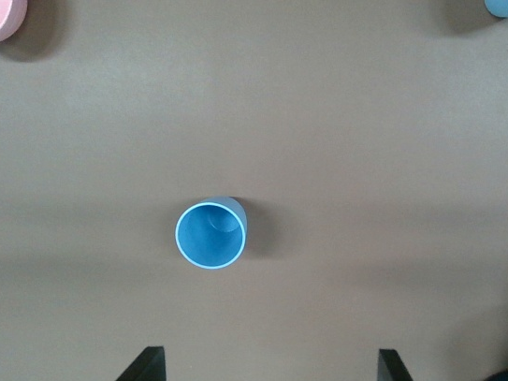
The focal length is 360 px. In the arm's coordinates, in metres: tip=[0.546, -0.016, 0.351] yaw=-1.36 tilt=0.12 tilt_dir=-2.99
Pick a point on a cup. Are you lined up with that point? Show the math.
Cup: pixel (212, 227)
Where the gripper would land: (290, 210)
Error right in the picture: about -0.108 m
Error up in the picture: about -0.020 m
Picture right, in the arm's axes = (cos(yaw), sin(yaw)) = (cos(-1.36), sin(-1.36)) = (0.209, -0.978)
Picture up, in the arm's axes = (-sin(yaw), cos(yaw)) = (0.978, 0.209)
Move = error right * picture right + error up * picture up = -0.108 * (0.209, -0.978) + (-0.020) * (0.978, 0.209) = (-0.042, 0.101) m
Goal = tip + move = (0.546, -0.016) + (-0.042, 0.101) = (0.504, 0.085) m
Length of the move = sqrt((-0.042)^2 + 0.101^2) = 0.109 m
Lined up (within 0.02 m)? 0.109 >= 0.02, so no
